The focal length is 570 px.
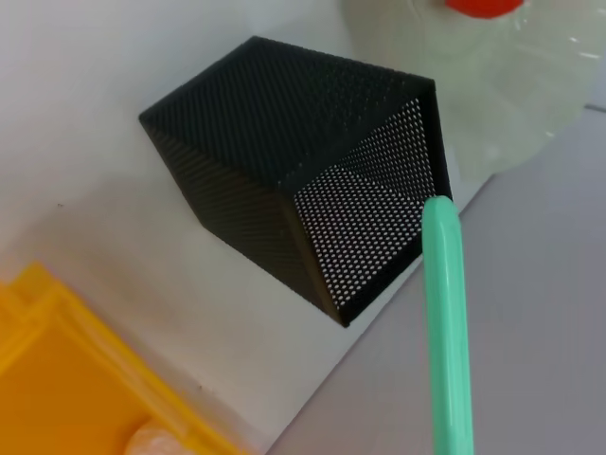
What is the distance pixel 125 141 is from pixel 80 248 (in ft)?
0.170

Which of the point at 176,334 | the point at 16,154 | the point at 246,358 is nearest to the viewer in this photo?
the point at 16,154

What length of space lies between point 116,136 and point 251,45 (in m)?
0.074

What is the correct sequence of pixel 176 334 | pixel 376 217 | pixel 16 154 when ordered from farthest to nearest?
pixel 176 334 > pixel 376 217 > pixel 16 154

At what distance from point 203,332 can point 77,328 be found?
13.1 cm

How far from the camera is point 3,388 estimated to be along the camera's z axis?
256 millimetres

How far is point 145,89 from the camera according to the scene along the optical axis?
25.0cm

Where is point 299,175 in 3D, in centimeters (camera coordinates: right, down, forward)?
(-0.3, -1.7, 18.5)

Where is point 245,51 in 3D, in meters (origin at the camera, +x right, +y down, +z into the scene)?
(-0.029, -0.082, 0.266)

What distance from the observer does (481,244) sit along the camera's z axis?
43.4 cm

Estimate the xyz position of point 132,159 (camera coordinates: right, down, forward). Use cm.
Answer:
(-7.9, -3.1, 25.8)

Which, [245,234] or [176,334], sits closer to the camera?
[245,234]

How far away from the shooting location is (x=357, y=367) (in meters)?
0.416

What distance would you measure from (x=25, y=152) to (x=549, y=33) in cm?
34.3

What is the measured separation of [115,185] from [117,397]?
0.373 feet

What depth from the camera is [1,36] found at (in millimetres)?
208

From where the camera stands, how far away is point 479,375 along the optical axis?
0.376m

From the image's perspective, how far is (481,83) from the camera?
38.7cm

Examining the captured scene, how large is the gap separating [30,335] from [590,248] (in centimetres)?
35.0

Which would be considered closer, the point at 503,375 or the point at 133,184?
the point at 133,184

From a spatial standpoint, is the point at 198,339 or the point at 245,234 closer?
the point at 245,234

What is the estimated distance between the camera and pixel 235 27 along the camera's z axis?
268 mm

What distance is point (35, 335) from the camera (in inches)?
7.53
